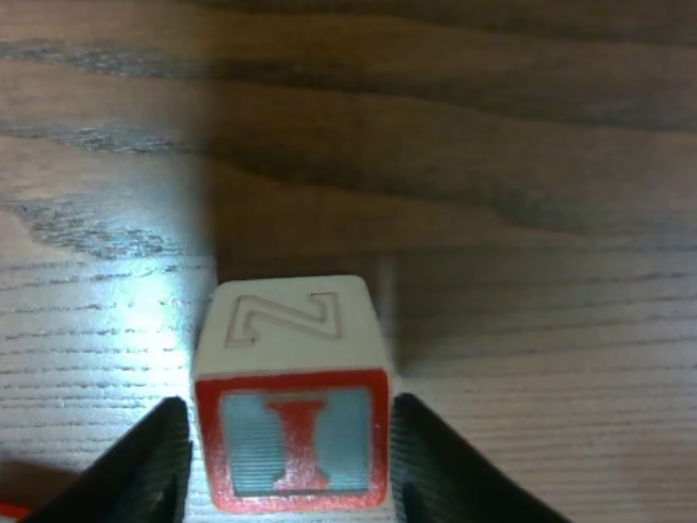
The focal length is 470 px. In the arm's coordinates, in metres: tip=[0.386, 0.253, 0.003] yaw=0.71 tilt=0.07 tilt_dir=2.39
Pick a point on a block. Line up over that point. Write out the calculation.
Block: pixel (292, 361)
Where the gripper would land: (281, 432)
Offset right in the picture ≈ 0.002 m
Offset up in the picture ≈ 0.026 m
Picture right, in the arm's axes = (cos(yaw), sin(yaw)) = (cos(0.71), sin(0.71)) = (0.758, 0.652)
Picture up, in the arm's axes = (-sin(yaw), cos(yaw)) = (-0.652, 0.758)
Move = offset right × picture right + offset up × picture up = 0.002 × (0.758, 0.652) + 0.026 × (-0.652, 0.758) = (-0.015, 0.021) m
Goal = tip + move = (0.386, 0.253) + (-0.015, 0.021) = (0.371, 0.274) m
Distance to move = √((-0.015)² + 0.021²) = 0.026 m
Lined up before moving (within 0.02 m)? 0.026 ≥ 0.02, so no
